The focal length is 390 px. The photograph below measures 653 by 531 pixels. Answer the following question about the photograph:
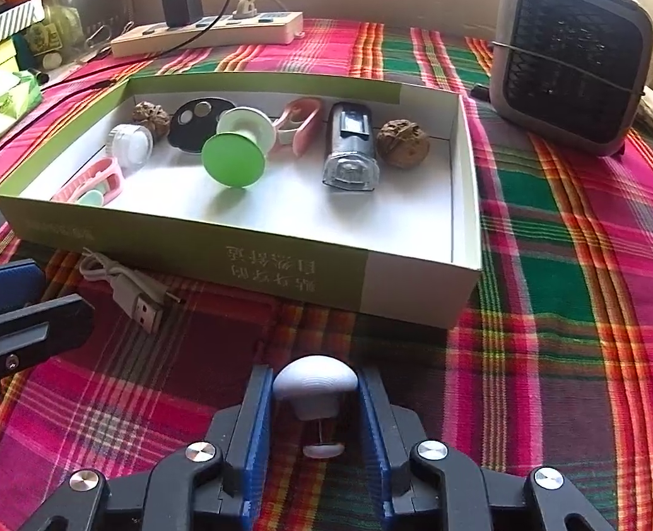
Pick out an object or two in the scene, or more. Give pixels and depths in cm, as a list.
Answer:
- box (289,270): 14.1 cm
- white knob (315,384): 10.6 cm

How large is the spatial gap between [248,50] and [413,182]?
0.288 metres

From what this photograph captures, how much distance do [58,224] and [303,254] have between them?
124 millimetres

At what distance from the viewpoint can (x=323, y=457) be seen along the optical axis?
0.111m

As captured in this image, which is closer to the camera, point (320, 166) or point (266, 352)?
point (266, 352)

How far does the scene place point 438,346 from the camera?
142 mm

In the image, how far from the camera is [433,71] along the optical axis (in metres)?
0.339

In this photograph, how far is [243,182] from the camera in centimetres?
20.0

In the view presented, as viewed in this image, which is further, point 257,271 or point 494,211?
point 494,211

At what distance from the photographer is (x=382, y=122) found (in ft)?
0.779

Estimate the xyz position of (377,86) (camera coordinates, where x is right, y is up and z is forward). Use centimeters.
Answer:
(3.3, 11.2, 22.4)

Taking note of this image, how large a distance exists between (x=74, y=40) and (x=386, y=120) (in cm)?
55.2

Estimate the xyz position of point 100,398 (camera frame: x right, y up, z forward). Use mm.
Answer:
(-86, -50, 124)

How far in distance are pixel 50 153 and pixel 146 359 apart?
0.159 metres

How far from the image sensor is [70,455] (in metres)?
0.107

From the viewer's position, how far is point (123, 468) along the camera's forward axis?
0.107 m

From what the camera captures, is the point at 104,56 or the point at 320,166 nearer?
the point at 320,166

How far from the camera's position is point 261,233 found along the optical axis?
0.131 meters
